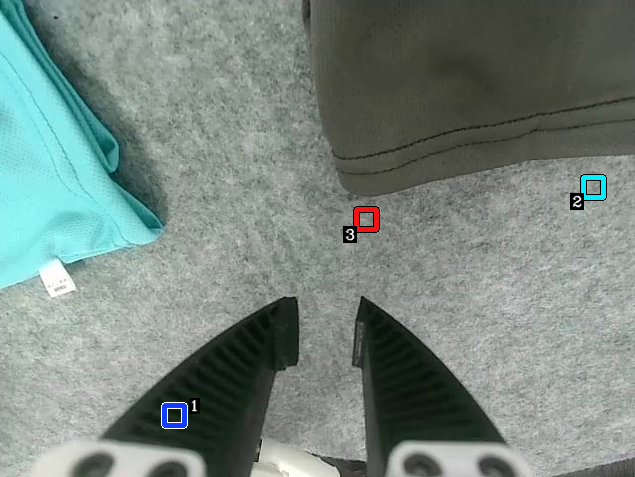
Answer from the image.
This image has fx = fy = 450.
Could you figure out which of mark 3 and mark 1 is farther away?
Mark 3.
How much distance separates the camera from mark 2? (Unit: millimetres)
I'd estimate 176 millimetres.
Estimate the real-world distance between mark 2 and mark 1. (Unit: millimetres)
About 170 millimetres, straight-line.
